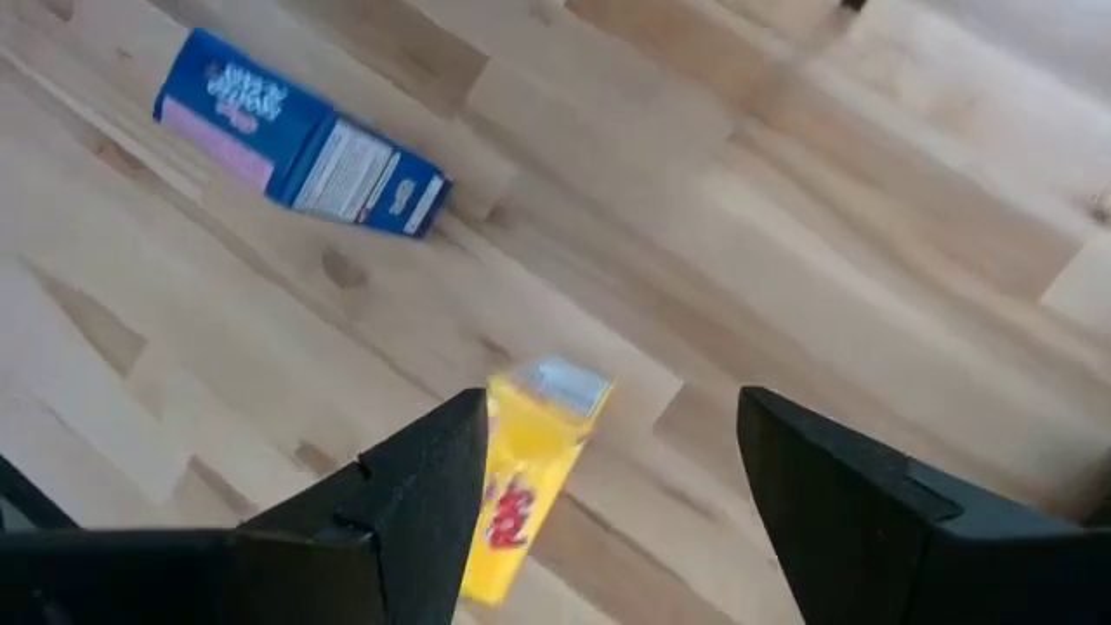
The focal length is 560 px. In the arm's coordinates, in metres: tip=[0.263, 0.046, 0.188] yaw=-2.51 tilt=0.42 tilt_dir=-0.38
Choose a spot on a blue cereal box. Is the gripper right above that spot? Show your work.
Blue cereal box: at (290, 146)
Going straight down, the gripper lands at: (673, 345)
Error right in the picture ≈ -0.133 m
Error up in the picture ≈ 0.080 m
Picture right, in the arm's axes = (cos(yaw), sin(yaw)) = (cos(-2.51), sin(-2.51)) = (-0.807, -0.590)
Picture up, in the arm's axes = (-sin(yaw), cos(yaw)) = (0.590, -0.807)
Move = error right * picture right + error up * picture up = -0.133 * (-0.807, -0.590) + 0.080 * (0.590, -0.807) = (0.155, 0.014) m
New position = tip + move = (0.263, 0.046) + (0.155, 0.014) = (0.418, 0.060) m
Distance to move = sqrt(0.155^2 + 0.014^2) = 0.156 m
Lined up (within 0.02 m)? 0.156 >= 0.02, so no
